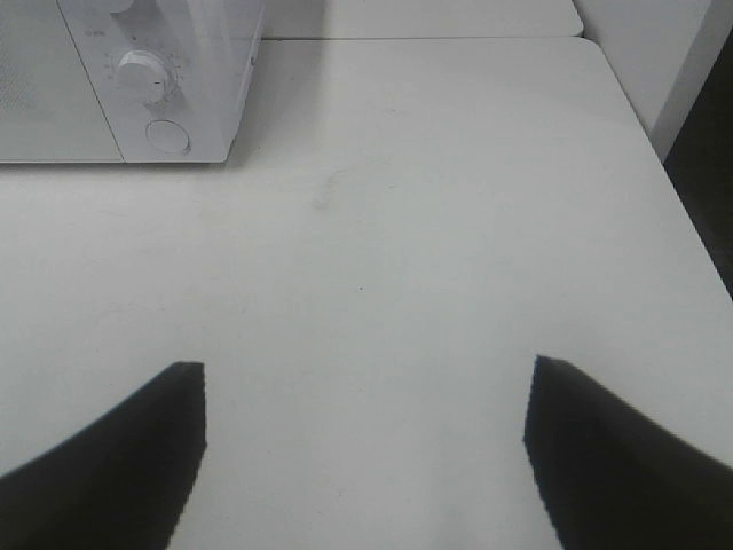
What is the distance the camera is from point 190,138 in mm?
495

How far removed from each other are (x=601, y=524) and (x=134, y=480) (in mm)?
72

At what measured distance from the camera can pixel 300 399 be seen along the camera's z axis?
0.384 meters

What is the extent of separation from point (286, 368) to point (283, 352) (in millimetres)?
13

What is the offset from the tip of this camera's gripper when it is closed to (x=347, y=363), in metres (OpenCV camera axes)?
(-0.014, 0.047, 0.280)

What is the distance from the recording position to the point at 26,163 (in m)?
0.542

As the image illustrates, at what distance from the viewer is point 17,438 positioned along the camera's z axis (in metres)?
0.369

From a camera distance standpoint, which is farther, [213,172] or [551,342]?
[213,172]

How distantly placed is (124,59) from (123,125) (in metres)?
0.070

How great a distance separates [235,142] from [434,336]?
0.285m

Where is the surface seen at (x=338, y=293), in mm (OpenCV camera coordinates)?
(-22, 32, 440)

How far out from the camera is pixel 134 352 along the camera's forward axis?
409 mm

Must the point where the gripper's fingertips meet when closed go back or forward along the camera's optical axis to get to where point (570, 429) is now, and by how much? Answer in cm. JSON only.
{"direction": "back", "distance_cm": 2.0}

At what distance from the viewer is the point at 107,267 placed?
1.508 ft

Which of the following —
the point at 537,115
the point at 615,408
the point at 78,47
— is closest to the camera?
the point at 615,408

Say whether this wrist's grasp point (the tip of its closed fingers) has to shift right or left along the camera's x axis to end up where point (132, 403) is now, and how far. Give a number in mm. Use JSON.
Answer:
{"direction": "left", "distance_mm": 39}

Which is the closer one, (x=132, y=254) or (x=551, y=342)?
(x=551, y=342)

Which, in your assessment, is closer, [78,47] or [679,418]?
[679,418]

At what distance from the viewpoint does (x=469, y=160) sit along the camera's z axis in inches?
21.30

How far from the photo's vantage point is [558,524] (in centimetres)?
10.7

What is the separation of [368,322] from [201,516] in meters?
0.165

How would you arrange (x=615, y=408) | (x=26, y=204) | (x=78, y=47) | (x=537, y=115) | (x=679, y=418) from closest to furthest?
1. (x=615, y=408)
2. (x=679, y=418)
3. (x=78, y=47)
4. (x=26, y=204)
5. (x=537, y=115)

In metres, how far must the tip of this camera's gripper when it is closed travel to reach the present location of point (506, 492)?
0.264

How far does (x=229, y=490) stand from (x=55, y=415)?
0.430 feet

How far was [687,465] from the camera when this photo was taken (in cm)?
7.8

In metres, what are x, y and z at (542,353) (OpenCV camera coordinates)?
(0.124, 0.071, 0.406)

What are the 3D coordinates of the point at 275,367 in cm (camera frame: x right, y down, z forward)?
(-6.4, 8.0, 40.0)
